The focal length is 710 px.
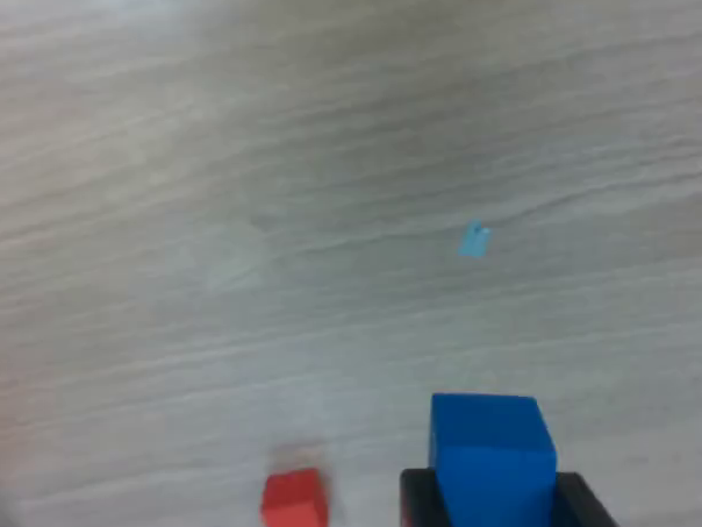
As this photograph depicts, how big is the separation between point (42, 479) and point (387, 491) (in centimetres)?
16.8

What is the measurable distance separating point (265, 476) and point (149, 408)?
0.065m

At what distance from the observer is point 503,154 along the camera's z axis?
10.79 inches

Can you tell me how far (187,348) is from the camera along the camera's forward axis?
0.315 m

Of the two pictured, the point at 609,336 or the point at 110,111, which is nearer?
the point at 110,111

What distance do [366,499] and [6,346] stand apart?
0.594ft

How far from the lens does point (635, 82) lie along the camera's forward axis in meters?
0.262

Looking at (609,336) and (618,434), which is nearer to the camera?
(609,336)

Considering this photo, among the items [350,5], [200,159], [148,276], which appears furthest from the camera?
[148,276]

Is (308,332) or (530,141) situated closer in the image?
(530,141)

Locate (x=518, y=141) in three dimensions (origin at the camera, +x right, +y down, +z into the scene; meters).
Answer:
(0.064, -0.047, 0.272)

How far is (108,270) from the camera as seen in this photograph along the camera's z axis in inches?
11.82

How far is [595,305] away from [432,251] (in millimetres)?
73

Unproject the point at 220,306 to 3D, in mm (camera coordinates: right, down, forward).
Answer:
(-56, 19, 306)

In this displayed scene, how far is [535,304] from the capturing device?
30.1 centimetres

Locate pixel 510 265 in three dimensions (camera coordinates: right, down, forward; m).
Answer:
(0.066, 0.001, 0.294)

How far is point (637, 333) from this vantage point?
1.002 feet

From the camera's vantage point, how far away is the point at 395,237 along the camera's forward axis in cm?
29.0

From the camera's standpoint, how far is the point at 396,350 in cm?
31.3

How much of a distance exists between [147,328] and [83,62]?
113mm

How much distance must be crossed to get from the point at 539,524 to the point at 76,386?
0.793ft

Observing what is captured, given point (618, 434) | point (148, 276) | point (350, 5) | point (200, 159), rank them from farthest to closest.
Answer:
point (618, 434) > point (148, 276) > point (200, 159) > point (350, 5)

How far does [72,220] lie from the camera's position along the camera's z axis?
0.291 m
